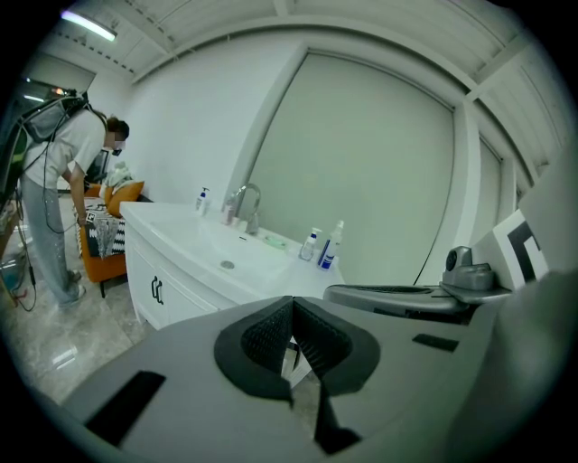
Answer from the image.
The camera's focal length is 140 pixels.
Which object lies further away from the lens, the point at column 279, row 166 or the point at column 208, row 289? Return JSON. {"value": "point at column 279, row 166"}
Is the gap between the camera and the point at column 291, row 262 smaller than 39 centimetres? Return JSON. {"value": false}
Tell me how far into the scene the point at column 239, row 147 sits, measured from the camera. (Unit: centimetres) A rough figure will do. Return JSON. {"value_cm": 77}
